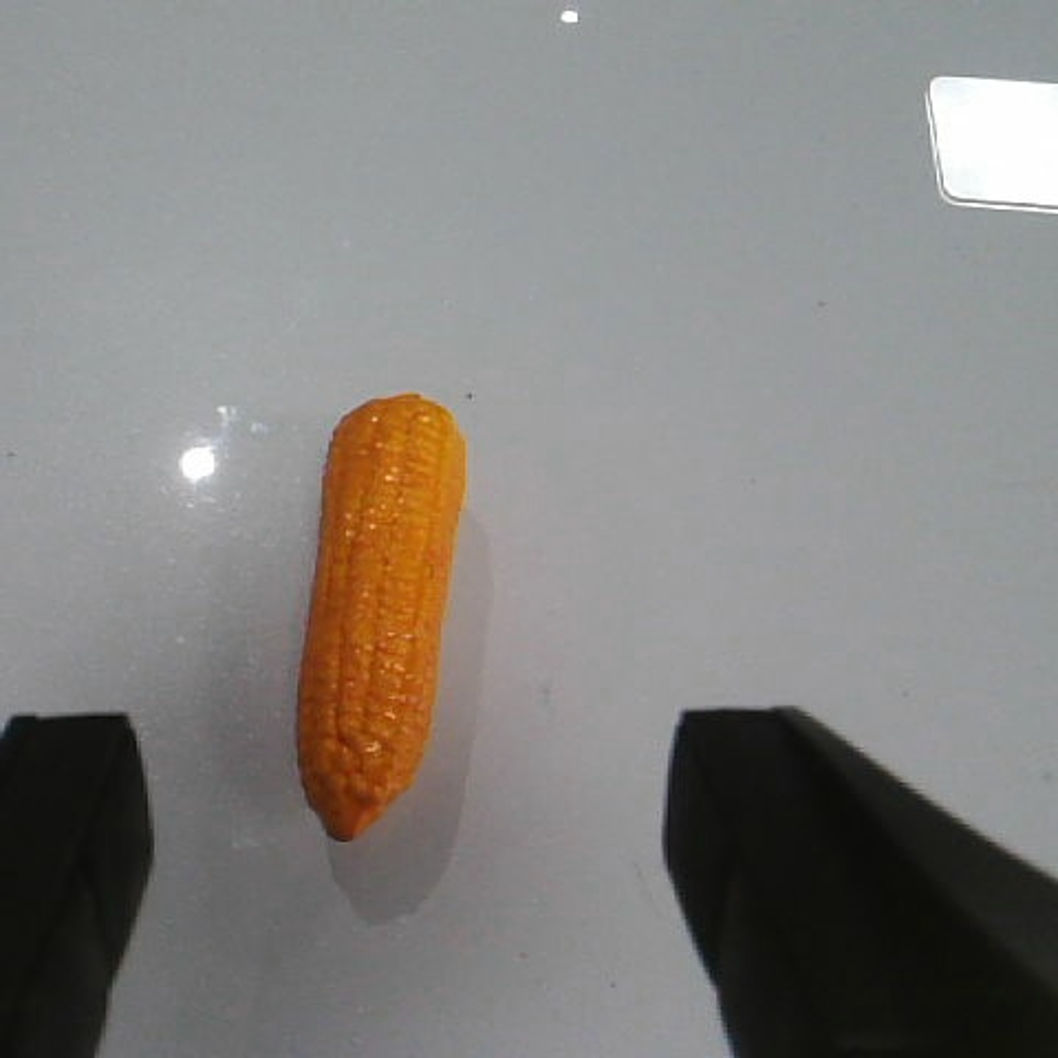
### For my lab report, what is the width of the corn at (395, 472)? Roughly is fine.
4 cm

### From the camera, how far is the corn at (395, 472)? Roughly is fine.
32 cm

